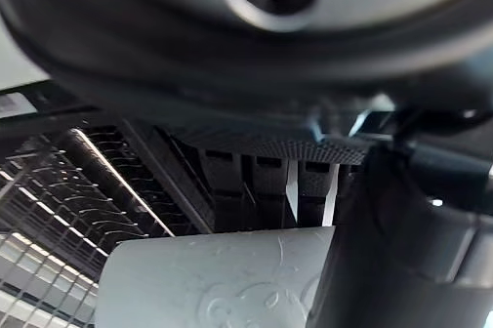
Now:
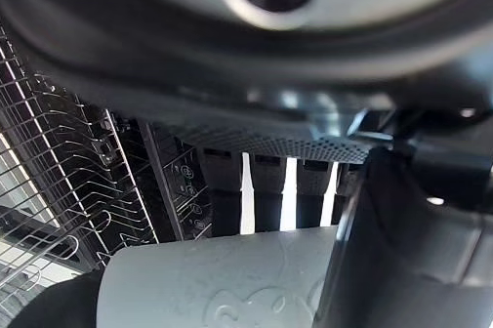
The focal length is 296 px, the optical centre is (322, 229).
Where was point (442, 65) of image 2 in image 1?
on the gripper
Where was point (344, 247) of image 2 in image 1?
on the gripper
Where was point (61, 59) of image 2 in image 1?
on the gripper
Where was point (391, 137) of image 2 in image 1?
on the gripper
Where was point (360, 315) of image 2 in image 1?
on the gripper
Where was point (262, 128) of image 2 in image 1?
on the gripper
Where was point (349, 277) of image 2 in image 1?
on the gripper
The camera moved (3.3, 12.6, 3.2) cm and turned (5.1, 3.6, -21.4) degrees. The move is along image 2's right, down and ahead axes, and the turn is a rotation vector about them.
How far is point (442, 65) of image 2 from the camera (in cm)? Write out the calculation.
Match in image 1: it moves with the camera, so can't triangulate
Estimated depth: about 4.4 cm
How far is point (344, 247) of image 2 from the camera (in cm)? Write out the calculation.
Match in image 1: it moves with the camera, so can't triangulate
Estimated depth: about 6.8 cm
